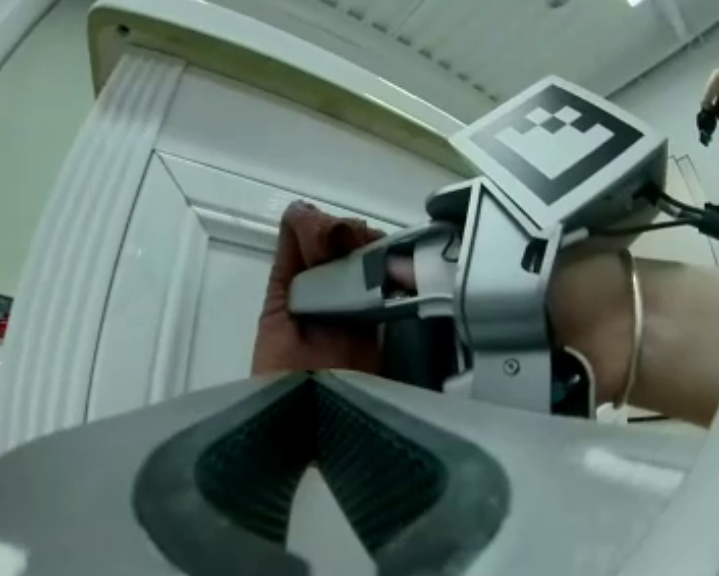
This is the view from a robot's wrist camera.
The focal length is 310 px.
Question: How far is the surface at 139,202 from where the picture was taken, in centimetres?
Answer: That's 15.0 cm.

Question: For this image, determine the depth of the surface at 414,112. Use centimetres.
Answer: It's roughly 27.8 cm from the lens.

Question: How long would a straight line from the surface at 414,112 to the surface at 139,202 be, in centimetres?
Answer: 26.4 cm or so.

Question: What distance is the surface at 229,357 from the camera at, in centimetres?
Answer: The camera is 17.7 cm from the surface at 229,357.

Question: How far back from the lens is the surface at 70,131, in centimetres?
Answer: Close to 93.7 cm.

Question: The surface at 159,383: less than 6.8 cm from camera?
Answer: no

